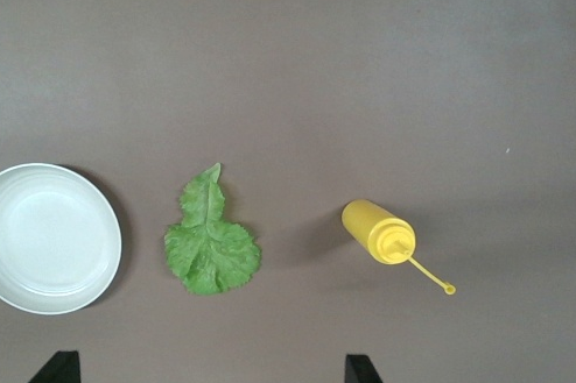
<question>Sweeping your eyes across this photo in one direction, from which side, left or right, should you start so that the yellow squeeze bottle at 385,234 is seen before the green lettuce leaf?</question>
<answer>Right</answer>
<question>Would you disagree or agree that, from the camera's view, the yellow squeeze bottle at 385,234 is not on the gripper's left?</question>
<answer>Agree</answer>
